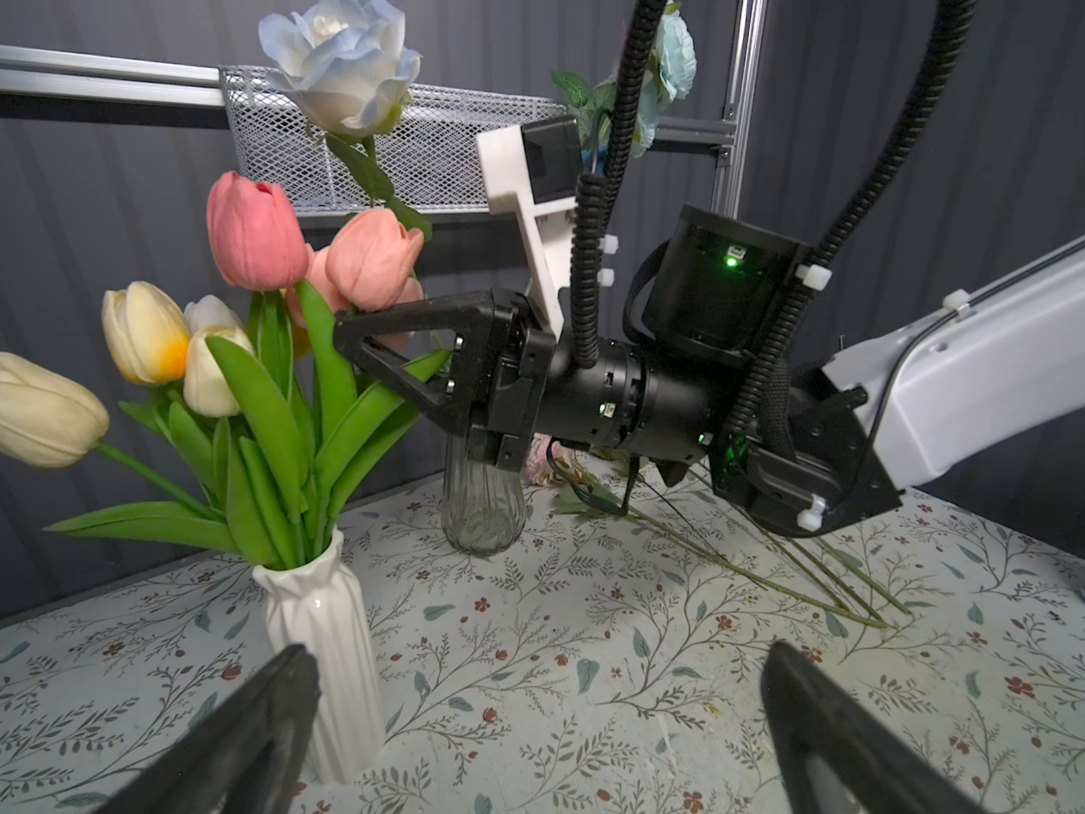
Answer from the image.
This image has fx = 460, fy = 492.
Suppose two copies of the white vase slid sideways at the same speed in opposite directions. Which way, left or right, is the one that exits the photo last going?
Right
If the robot shifts sideways to the camera's left, does it go away from or toward the white vase?
Toward
